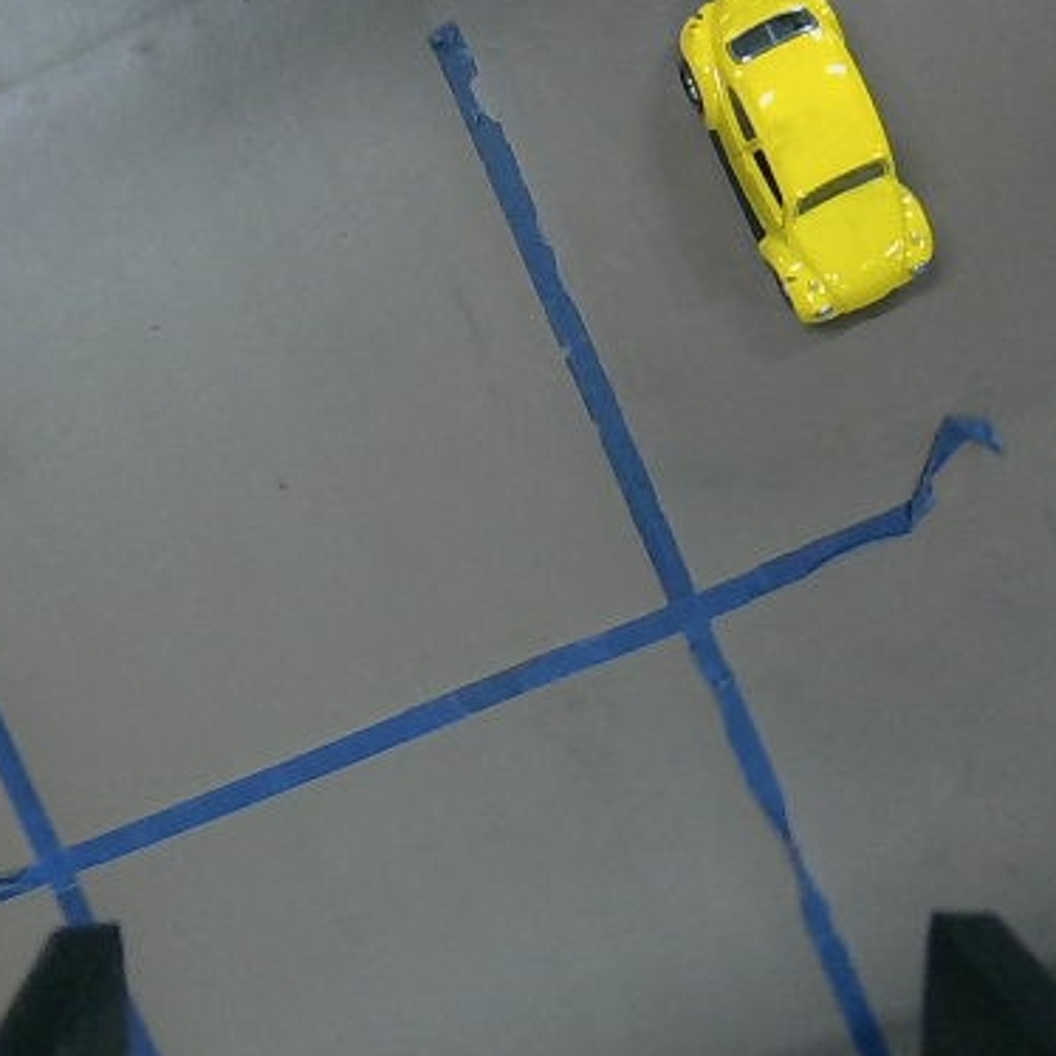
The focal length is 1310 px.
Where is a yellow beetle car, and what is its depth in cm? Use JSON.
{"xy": [769, 74], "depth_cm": 36.6}
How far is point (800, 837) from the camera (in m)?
0.410
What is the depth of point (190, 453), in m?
0.408
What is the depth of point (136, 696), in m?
0.413
